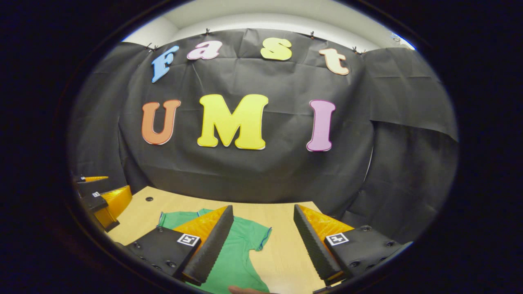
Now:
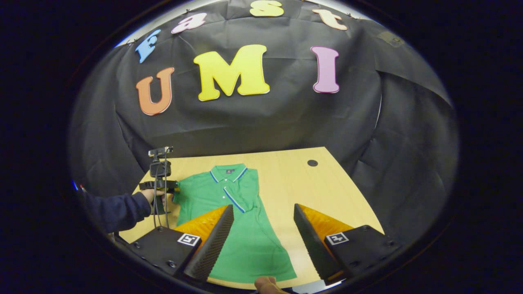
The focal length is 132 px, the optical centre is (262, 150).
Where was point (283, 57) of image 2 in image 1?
[282, 112]
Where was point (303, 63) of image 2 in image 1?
[300, 120]
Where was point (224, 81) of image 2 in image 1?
[224, 130]
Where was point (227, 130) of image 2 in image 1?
[219, 178]
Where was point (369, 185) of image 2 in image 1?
hidden
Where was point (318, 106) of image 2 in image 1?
[309, 164]
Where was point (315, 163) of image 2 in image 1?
hidden
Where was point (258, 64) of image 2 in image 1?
[257, 118]
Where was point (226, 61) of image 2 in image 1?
[229, 108]
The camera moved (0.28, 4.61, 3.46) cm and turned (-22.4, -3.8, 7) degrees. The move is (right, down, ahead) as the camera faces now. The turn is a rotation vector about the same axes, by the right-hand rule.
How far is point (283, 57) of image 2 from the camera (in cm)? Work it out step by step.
In image 1: (282, 112)
Lens distortion: too large to triangulate
Depth by eye ≈ 47.5 cm
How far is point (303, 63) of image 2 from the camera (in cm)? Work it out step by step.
In image 1: (300, 120)
Lens distortion: too large to triangulate
Depth by eye ≈ 48.7 cm
